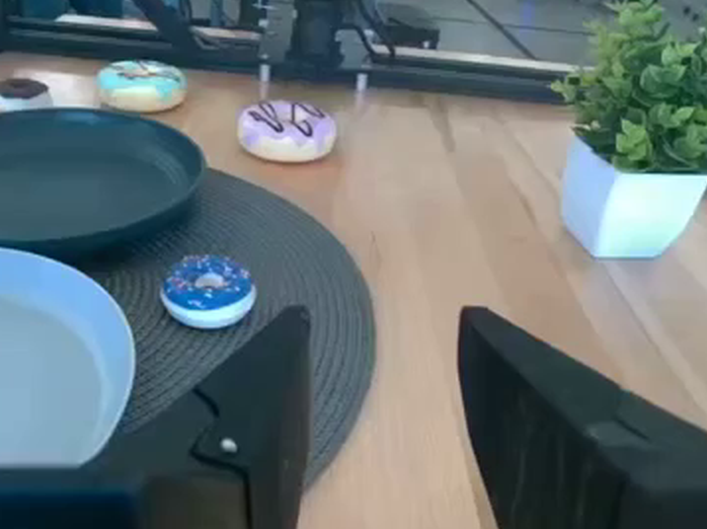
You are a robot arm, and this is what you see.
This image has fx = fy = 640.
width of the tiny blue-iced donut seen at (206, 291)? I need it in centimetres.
About 4.8 cm
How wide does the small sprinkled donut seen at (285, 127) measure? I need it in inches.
About 3.2 in
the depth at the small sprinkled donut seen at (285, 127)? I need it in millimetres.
About 523 mm
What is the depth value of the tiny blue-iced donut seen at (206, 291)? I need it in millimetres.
About 333 mm
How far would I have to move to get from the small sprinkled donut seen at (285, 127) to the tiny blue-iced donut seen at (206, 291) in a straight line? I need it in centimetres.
About 22.5 cm
